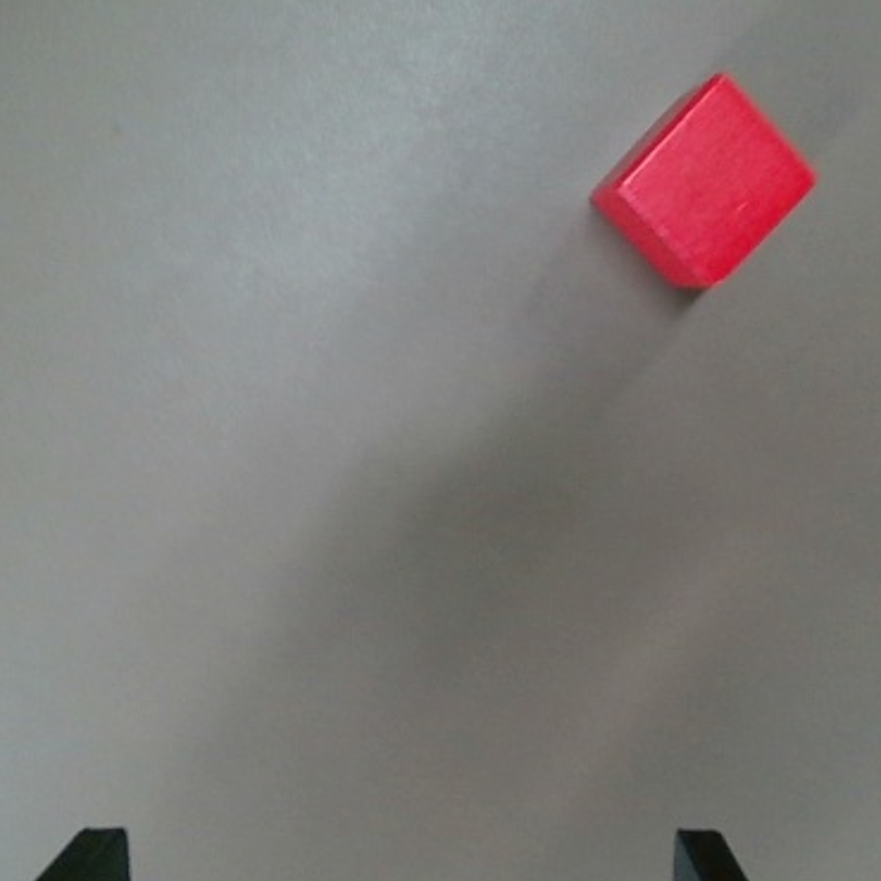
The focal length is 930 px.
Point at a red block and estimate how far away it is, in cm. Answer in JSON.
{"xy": [701, 182], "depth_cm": 29.9}
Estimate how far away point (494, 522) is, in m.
0.369
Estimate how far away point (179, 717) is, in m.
0.378
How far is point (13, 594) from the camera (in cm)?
36.3
